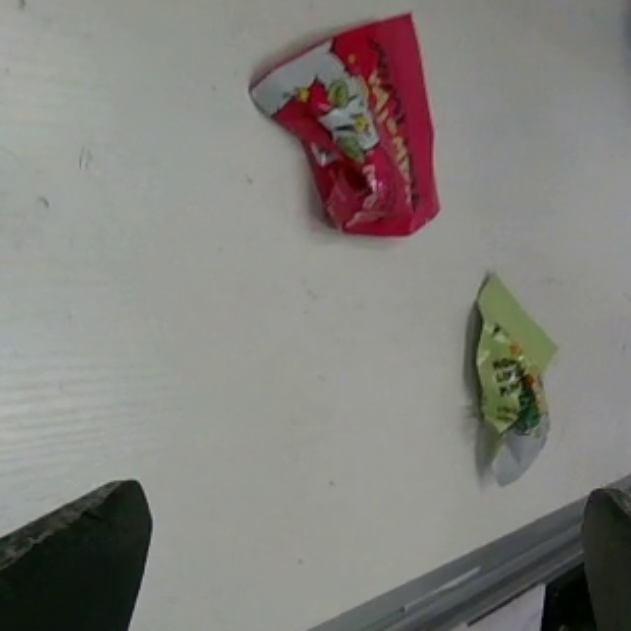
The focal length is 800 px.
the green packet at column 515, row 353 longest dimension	10.1 centimetres
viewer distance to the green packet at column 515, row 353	43.0 centimetres
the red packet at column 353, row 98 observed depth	30.5 centimetres
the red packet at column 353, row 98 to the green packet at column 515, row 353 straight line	17.3 centimetres
